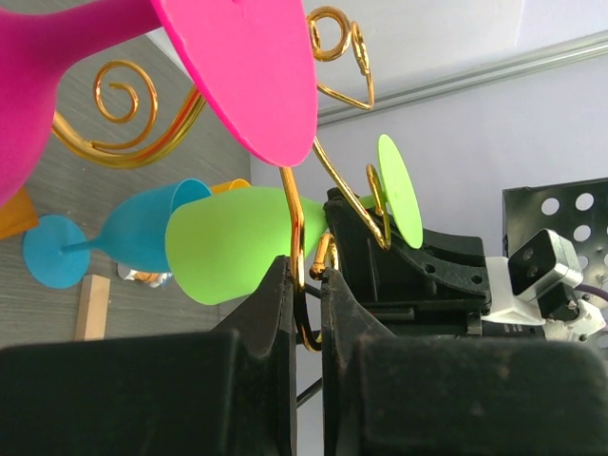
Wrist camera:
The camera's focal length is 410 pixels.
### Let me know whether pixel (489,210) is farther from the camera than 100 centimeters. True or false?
false

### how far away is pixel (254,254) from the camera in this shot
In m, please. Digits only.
0.278

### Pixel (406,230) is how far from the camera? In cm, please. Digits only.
24.8

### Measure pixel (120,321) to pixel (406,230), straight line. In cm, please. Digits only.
37.6

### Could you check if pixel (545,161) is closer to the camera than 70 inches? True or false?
true

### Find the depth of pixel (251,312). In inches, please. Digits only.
3.9

